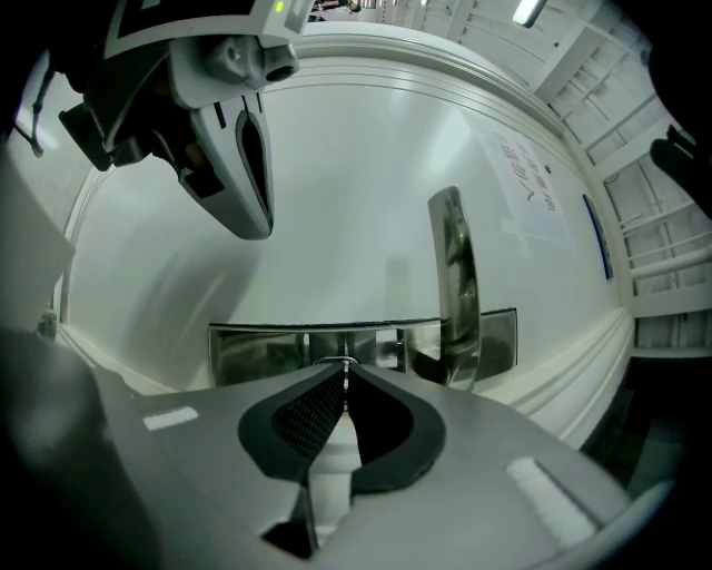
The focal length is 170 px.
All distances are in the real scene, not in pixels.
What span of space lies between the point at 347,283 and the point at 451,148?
0.25 meters

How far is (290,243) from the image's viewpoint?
15.0cm

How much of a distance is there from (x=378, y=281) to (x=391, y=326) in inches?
1.62

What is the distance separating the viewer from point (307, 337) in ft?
0.41

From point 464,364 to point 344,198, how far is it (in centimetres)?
17.1

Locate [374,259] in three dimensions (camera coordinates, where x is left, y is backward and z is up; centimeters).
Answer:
(-1.8, -15.2, 2.0)

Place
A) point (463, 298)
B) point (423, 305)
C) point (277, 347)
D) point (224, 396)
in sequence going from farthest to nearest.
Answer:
point (423, 305), point (277, 347), point (463, 298), point (224, 396)

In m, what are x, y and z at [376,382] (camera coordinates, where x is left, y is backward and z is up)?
(-0.012, -0.082, -0.055)

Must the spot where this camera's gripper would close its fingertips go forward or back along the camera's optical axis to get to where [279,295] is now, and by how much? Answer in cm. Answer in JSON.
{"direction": "forward", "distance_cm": 3.4}

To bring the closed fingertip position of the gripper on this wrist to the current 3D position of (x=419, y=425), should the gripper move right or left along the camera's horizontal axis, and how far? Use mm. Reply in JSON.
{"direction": "right", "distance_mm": 31}

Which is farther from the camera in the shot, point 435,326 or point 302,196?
point 302,196

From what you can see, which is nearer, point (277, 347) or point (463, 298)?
point (463, 298)

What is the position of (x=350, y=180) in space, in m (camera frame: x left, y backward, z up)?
(0.004, -0.166, 0.109)

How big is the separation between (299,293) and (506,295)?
22.3 cm

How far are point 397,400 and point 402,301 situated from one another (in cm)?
9.1

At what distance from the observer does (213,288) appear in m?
0.14

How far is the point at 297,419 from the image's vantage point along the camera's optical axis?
0.06 metres

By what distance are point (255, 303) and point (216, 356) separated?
6.3 centimetres

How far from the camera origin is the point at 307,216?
0.16 metres

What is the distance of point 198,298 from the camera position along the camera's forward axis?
0.437ft

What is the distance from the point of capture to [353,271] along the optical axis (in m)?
0.15

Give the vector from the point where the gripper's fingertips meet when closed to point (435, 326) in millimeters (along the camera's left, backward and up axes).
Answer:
(-74, -23, 15)

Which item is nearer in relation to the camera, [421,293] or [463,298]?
[463,298]

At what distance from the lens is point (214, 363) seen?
0.12 metres

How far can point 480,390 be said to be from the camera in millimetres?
127

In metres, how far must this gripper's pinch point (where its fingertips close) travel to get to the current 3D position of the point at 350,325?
0.04

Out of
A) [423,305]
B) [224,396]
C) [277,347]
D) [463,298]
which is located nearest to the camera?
[224,396]
